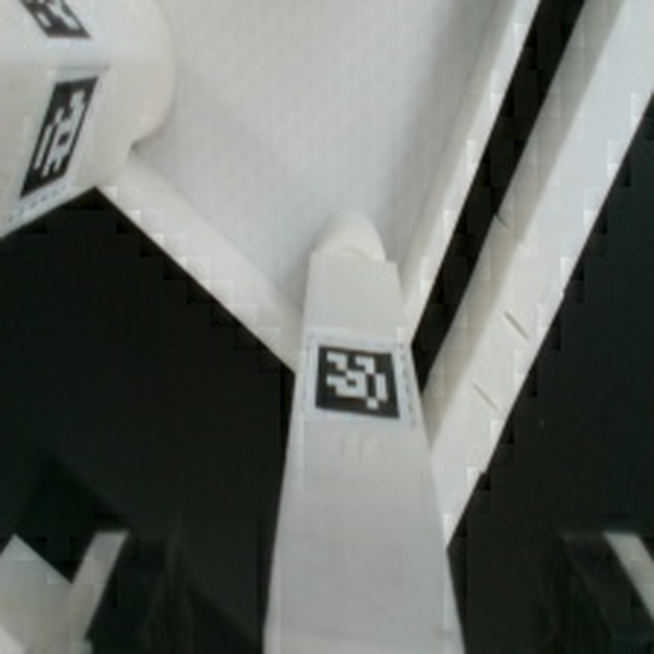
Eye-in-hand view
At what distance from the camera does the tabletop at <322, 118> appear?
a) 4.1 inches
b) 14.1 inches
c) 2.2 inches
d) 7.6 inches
d) 7.6 inches
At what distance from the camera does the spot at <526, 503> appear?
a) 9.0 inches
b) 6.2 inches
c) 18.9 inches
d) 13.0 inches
a) 9.0 inches
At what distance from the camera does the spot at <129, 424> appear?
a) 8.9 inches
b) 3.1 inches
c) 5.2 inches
a) 8.9 inches
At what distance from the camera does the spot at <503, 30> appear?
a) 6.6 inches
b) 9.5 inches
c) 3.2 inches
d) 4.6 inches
a) 6.6 inches
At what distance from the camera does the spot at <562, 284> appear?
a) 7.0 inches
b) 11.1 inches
a) 7.0 inches
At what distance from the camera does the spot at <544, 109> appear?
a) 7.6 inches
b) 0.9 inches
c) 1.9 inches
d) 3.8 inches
a) 7.6 inches
